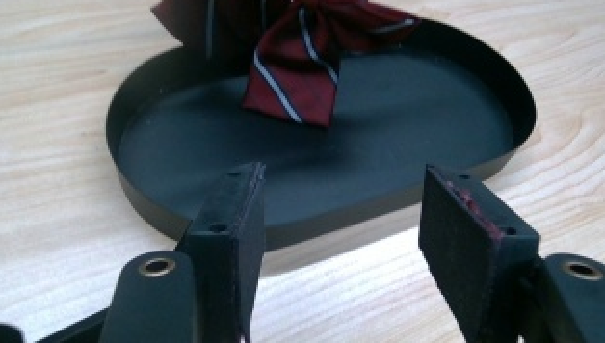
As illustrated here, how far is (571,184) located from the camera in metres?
0.30

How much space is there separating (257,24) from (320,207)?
4.71 inches

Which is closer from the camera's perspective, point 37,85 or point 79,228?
point 79,228

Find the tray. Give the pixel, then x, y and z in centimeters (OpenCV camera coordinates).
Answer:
(513, 97), at (16.8, -5.9, 33.1)

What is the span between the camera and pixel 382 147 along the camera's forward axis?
293 millimetres

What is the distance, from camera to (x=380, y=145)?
0.29m

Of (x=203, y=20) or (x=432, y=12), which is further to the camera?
(x=432, y=12)

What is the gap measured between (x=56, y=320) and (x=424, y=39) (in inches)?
13.12

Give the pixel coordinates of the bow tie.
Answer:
(301, 39)

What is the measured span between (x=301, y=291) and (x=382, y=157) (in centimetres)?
11.3

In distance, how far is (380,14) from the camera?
0.23 metres

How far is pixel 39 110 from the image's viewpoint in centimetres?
27.0

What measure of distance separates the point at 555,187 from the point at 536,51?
0.584 ft

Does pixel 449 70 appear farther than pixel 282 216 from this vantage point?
Yes

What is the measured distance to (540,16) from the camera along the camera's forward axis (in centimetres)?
45.3

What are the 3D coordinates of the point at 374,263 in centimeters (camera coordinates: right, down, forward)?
(4.1, 5.2, 23.9)

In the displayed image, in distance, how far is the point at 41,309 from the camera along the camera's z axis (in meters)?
0.20

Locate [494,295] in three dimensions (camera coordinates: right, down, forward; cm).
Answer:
(3.5, 2.2, 7.5)

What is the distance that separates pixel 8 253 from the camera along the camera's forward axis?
0.21 meters
